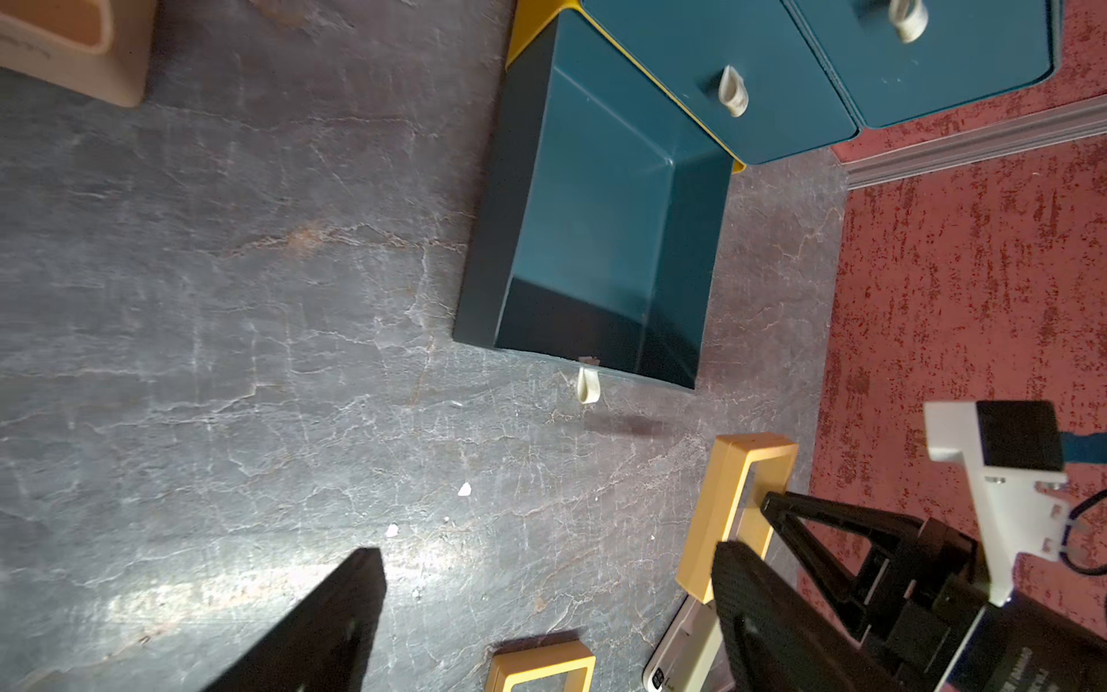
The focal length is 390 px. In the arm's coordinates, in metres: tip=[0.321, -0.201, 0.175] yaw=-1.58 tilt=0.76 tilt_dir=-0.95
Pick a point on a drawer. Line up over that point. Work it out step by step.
Drawer: at (590, 265)
Where the gripper would land: (377, 425)
Error right in the picture: about 0.161 m
Error up in the picture: about 0.097 m
Picture right, in the arm's axes = (cos(yaw), sin(yaw)) = (cos(-1.58), sin(-1.58)) = (-0.009, -1.000)
Picture up, in the arm's axes = (-sin(yaw), cos(yaw)) = (1.000, -0.009)
Move = error right * picture right + error up * picture up = 0.161 * (-0.009, -1.000) + 0.097 * (1.000, -0.009) = (0.096, -0.162) m
Target = tip + move = (0.321, -0.201) + (0.096, -0.162) = (0.417, -0.363) m
Length of the move = sqrt(0.096^2 + (-0.162)^2) = 0.188 m
Lined up before moving (within 0.02 m)? 0.188 >= 0.02, so no
